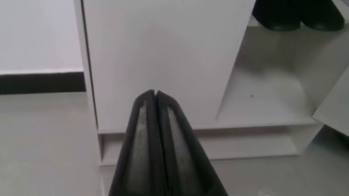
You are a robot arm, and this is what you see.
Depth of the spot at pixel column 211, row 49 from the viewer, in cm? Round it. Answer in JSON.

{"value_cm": 47}

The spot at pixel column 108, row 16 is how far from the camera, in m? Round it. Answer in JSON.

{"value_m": 0.40}

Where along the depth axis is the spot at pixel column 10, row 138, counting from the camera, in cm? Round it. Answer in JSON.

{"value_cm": 67}

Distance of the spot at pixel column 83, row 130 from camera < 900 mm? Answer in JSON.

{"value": true}

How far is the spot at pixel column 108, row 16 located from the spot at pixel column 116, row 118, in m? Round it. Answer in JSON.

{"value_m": 0.21}

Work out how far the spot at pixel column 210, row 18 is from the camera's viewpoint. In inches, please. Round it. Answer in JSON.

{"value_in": 17}

